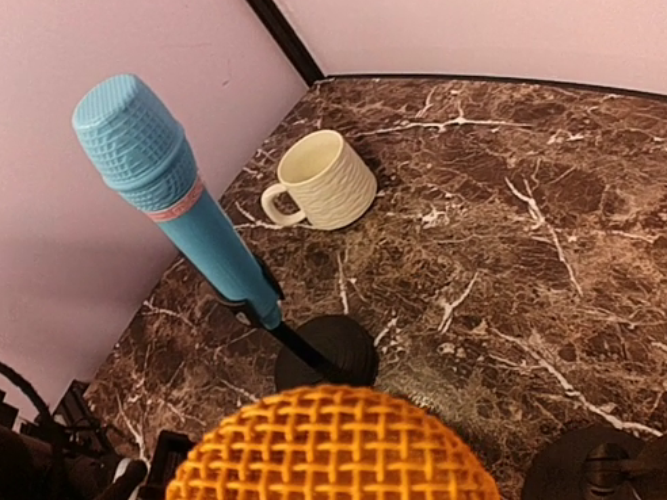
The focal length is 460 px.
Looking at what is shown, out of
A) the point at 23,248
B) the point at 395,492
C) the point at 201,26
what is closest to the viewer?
the point at 395,492

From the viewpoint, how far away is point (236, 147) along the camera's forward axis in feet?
2.709

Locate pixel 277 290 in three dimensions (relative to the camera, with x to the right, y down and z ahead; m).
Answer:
(-0.041, 0.030, 0.337)

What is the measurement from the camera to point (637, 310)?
0.333m

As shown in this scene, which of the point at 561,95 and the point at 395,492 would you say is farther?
the point at 561,95

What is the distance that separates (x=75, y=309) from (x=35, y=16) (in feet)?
1.515

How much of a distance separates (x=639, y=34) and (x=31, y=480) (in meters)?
0.656

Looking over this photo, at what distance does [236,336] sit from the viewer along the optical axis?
21.93 inches

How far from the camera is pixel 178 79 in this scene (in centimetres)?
71.5

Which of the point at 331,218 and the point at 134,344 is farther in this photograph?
the point at 134,344

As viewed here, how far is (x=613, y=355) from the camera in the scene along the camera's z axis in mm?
325

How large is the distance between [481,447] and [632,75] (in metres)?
0.472

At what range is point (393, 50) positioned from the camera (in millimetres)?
713

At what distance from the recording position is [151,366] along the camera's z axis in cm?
60.7

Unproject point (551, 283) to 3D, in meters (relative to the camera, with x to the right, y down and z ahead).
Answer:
(0.198, 0.030, 0.392)

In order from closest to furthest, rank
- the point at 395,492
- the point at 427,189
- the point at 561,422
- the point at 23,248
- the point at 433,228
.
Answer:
the point at 395,492 < the point at 561,422 < the point at 433,228 < the point at 427,189 < the point at 23,248

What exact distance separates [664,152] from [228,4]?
717mm

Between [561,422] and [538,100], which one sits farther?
[538,100]

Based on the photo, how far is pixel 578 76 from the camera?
1.725ft

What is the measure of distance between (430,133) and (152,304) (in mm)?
488

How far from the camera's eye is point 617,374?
315mm

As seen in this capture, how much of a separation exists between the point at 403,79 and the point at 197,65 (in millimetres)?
348

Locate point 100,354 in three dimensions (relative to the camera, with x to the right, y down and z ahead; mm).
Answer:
(-402, 176, 720)
